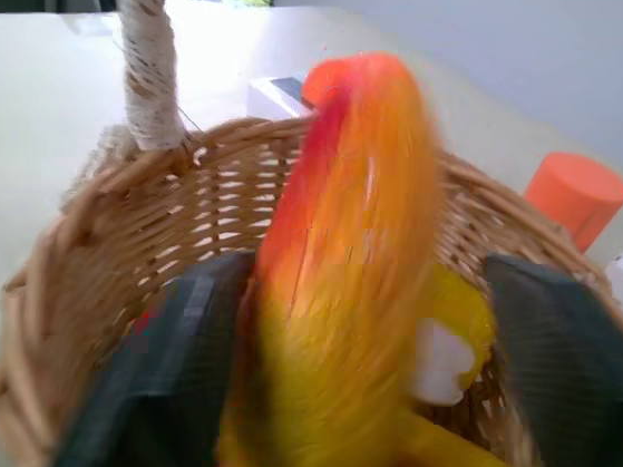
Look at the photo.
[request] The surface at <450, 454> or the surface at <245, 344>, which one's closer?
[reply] surface at <245, 344>
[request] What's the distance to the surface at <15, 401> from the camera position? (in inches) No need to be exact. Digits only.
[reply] 4
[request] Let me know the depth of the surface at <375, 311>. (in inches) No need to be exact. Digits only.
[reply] 3
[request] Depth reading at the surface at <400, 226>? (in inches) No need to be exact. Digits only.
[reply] 3
